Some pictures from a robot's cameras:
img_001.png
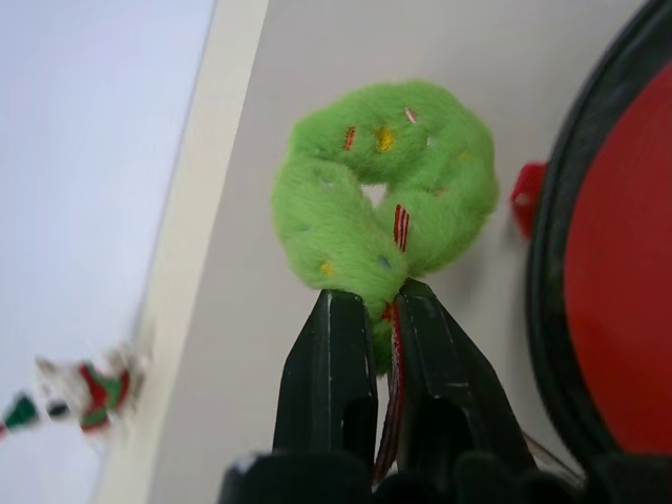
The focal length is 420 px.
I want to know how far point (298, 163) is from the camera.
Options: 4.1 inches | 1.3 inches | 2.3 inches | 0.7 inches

4.1 inches

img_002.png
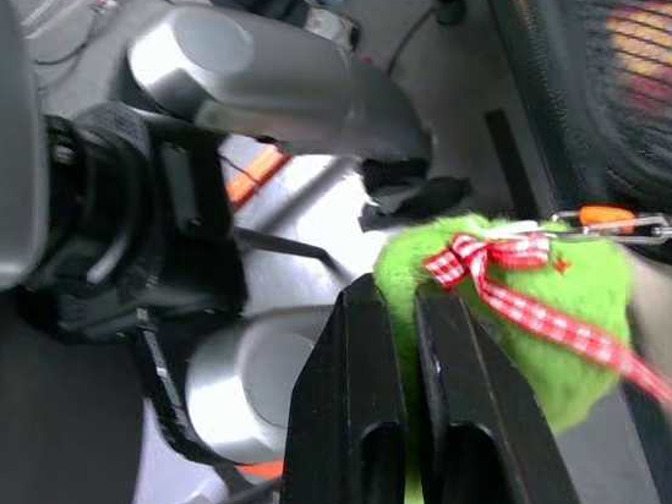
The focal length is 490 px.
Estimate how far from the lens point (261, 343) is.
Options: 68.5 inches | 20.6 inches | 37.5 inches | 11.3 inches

11.3 inches

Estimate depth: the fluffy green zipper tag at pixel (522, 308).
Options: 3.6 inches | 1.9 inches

3.6 inches

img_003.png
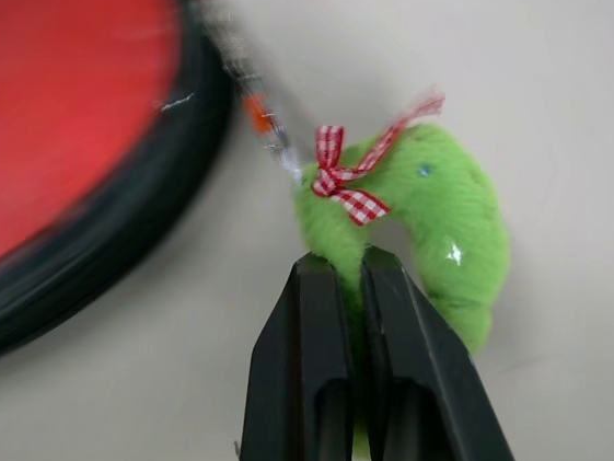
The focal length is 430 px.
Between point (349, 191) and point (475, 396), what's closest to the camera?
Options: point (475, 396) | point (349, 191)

point (475, 396)

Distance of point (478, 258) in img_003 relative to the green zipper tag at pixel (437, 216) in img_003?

0.5 inches

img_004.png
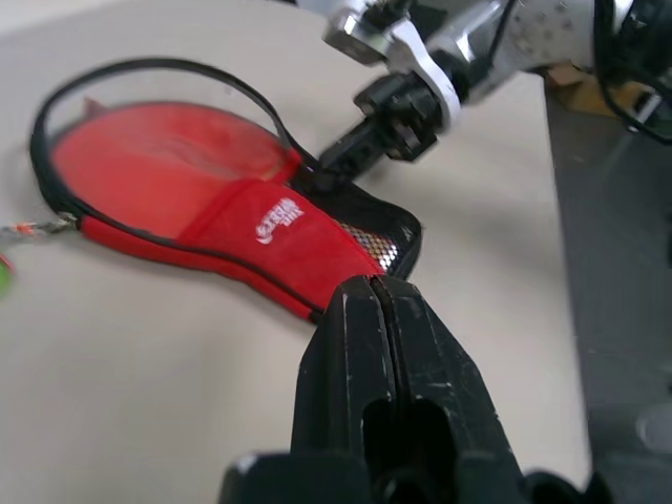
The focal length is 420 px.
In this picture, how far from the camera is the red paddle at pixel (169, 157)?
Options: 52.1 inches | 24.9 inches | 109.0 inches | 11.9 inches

11.9 inches

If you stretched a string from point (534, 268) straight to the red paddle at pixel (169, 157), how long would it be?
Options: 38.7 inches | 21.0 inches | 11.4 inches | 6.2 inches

11.4 inches

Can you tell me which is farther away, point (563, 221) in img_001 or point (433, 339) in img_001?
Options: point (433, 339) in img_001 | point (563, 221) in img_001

point (563, 221) in img_001

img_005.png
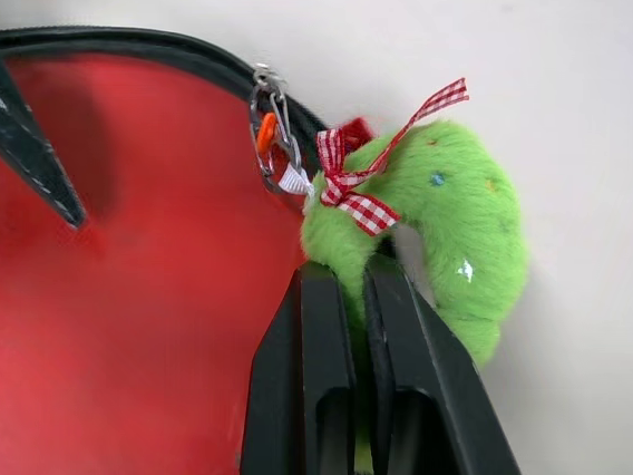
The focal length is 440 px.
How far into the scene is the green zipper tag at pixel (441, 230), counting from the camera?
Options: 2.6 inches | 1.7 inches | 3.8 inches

3.8 inches

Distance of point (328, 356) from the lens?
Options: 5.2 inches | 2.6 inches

2.6 inches

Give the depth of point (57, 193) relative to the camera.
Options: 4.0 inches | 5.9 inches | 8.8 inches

4.0 inches

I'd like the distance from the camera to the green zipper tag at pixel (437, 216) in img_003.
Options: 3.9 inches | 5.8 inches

3.9 inches

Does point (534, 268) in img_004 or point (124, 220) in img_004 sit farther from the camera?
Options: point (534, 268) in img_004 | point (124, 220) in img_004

point (534, 268) in img_004

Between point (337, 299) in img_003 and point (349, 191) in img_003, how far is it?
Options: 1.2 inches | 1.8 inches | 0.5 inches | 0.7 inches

1.2 inches

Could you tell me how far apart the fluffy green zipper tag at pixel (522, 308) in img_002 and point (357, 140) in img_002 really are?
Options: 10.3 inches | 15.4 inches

15.4 inches

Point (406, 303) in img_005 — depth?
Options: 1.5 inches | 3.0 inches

3.0 inches

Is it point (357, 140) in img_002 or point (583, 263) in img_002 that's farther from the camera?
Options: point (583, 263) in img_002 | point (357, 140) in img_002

point (357, 140) in img_002

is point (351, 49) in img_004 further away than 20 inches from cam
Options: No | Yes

No

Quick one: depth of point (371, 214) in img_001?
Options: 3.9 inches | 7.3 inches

3.9 inches

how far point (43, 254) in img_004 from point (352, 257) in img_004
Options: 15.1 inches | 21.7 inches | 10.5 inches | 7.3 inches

7.3 inches

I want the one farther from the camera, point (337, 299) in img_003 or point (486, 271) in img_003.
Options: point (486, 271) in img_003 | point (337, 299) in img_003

point (486, 271) in img_003

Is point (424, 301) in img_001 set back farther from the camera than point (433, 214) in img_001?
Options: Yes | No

No

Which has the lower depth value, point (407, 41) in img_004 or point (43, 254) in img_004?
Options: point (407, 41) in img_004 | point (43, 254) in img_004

point (43, 254) in img_004

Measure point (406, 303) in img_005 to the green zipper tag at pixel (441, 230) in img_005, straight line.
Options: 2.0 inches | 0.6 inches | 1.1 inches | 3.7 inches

1.1 inches

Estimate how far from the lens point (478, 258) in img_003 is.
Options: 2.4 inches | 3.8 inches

3.8 inches

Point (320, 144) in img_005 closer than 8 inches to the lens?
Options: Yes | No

Yes

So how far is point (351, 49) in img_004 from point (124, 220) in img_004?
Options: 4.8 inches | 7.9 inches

7.9 inches

